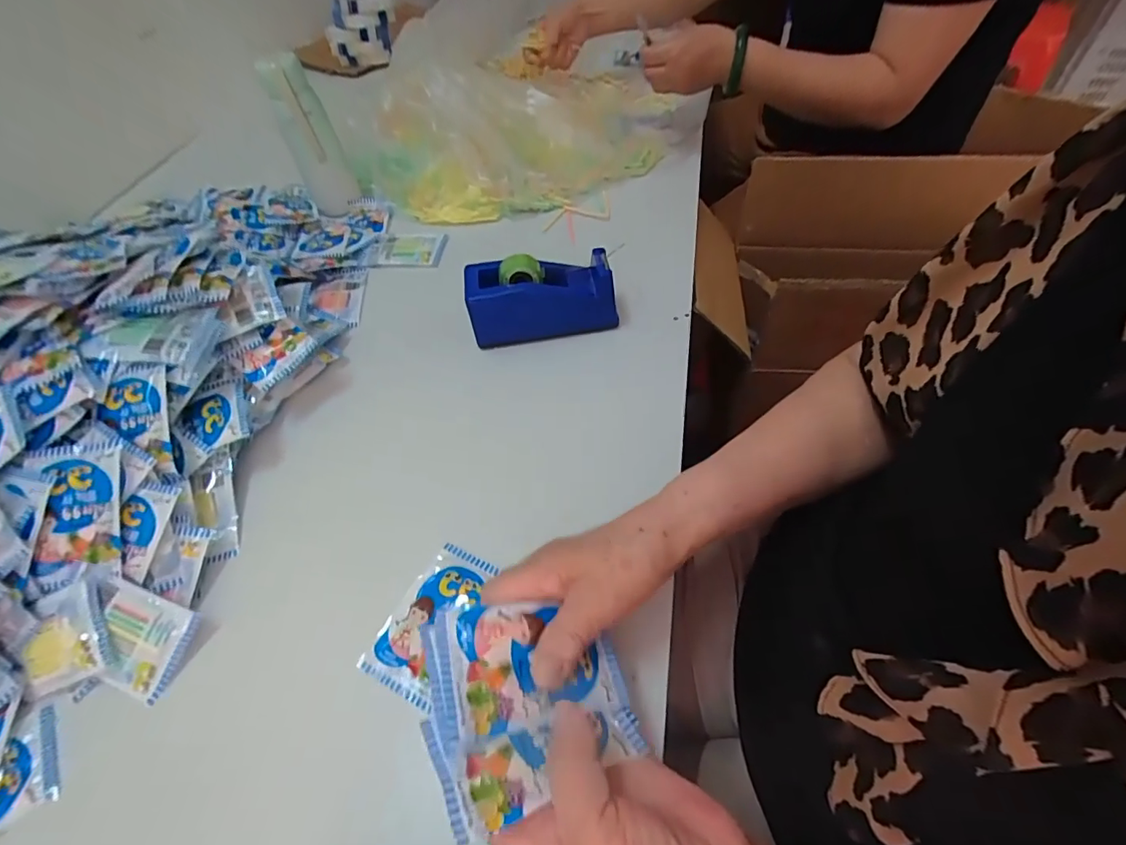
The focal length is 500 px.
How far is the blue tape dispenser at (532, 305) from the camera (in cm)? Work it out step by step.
Endpoints: (466, 306), (613, 284)
Real size ~ 15.2 cm
Apparent size = sqrt((613 - 466)**2 + (306 - 284)**2) = 149 px
Depth = focal length * real size / apparent size = 500 * 15.2 / 149 = 51.0 cm
